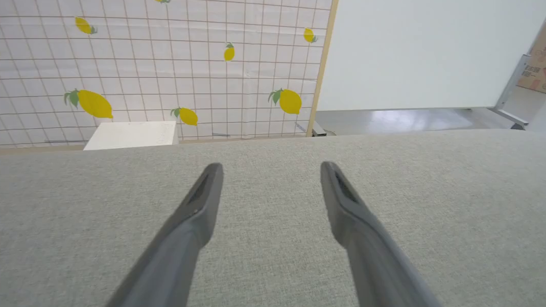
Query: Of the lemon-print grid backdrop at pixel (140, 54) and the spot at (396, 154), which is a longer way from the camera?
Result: the lemon-print grid backdrop at pixel (140, 54)
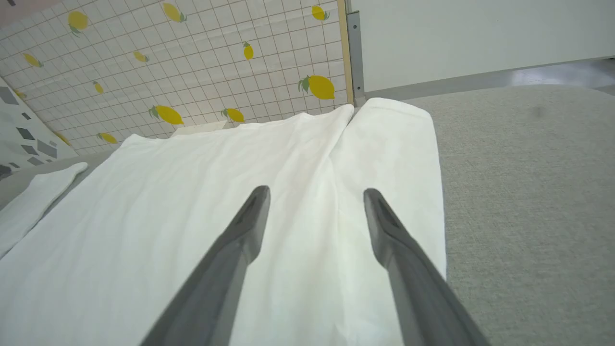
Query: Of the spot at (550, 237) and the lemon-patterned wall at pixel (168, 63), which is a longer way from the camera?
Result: the lemon-patterned wall at pixel (168, 63)
